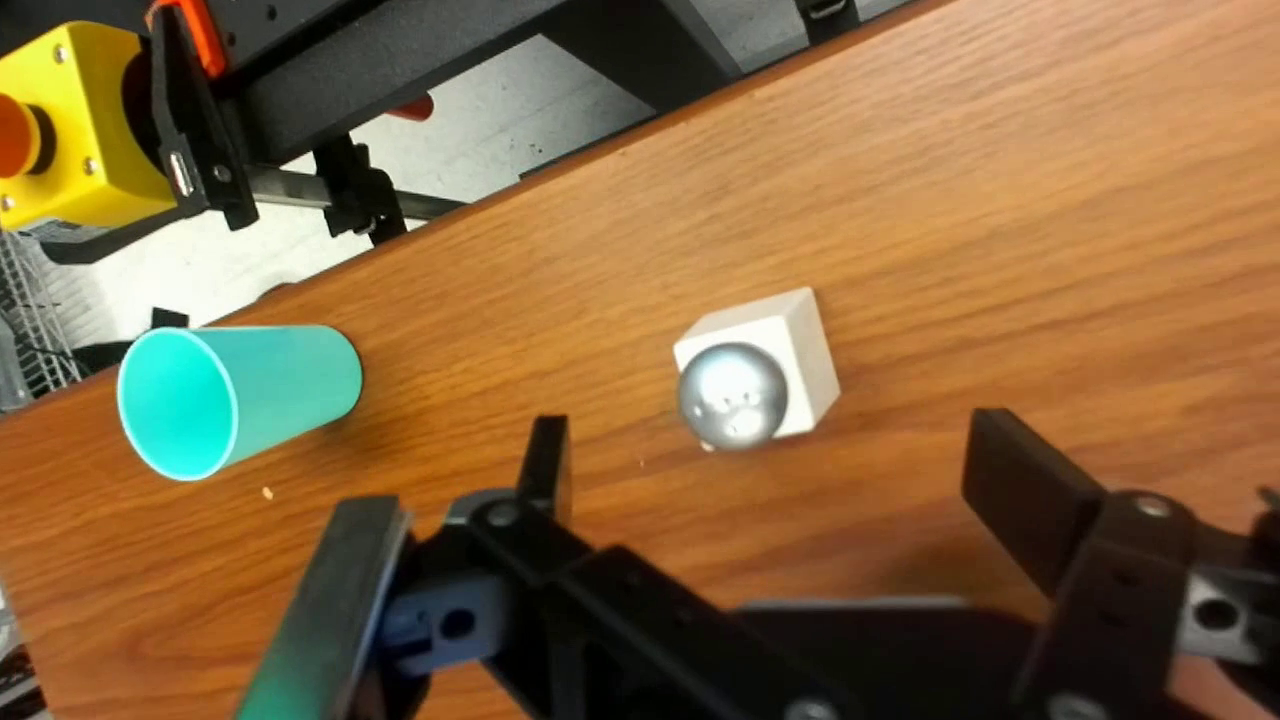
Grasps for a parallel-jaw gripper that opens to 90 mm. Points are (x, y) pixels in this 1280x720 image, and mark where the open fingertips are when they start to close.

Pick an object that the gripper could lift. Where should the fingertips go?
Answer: [[227, 292], [272, 487]]

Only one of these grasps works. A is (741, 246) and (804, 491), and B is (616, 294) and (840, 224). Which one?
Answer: A

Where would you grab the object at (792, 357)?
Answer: [[666, 402], [852, 340]]

